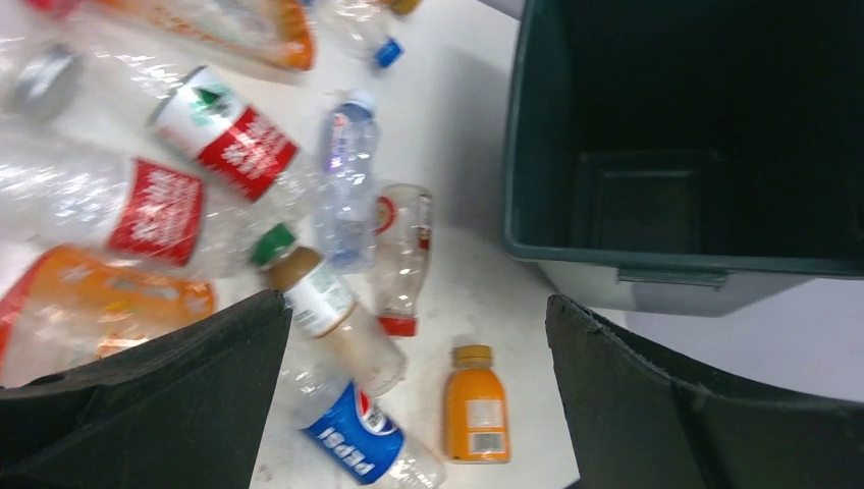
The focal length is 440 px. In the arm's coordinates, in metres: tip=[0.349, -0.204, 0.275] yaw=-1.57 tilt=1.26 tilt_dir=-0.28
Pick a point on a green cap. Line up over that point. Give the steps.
Green cap: pixel (277, 238)
Going straight down, the gripper lands at: (204, 338)
Offset right in the picture ≈ 0.033 m
Offset up in the picture ≈ 0.077 m
Picture right, in the arm's axes = (cos(yaw), sin(yaw)) = (cos(-1.57), sin(-1.57)) = (0.001, -1.000)
Picture up, in the arm's axes = (-sin(yaw), cos(yaw)) = (1.000, 0.001)
Move = offset right × picture right + offset up × picture up = 0.033 × (0.001, -1.000) + 0.077 × (1.000, 0.001) = (0.077, -0.033) m
New position = tip + move = (0.349, -0.204) + (0.077, -0.033) = (0.426, -0.237) m
Distance to move = √(0.077² + (-0.033)²) = 0.084 m
Lined up already (within 0.02 m)? 0.084 ≥ 0.02, so no
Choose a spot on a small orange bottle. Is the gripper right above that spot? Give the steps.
Small orange bottle: pixel (475, 402)
Going straight down, the gripper lands at: (204, 338)
Offset right in the picture ≈ 0.247 m
Offset up in the picture ≈ -0.053 m
Picture right, in the arm's axes = (cos(yaw), sin(yaw)) = (cos(-1.57), sin(-1.57)) = (0.001, -1.000)
Picture up, in the arm's axes = (-sin(yaw), cos(yaw)) = (1.000, 0.001)
Move = offset right × picture right + offset up × picture up = 0.247 × (0.001, -1.000) + (-0.053) × (1.000, 0.001) = (-0.053, -0.247) m
New position = tip + move = (0.349, -0.204) + (-0.053, -0.247) = (0.296, -0.451) m
Distance to move = √((-0.053)² + (-0.247)²) = 0.253 m
Lined up (within 0.02 m)? 0.253 ≥ 0.02, so no
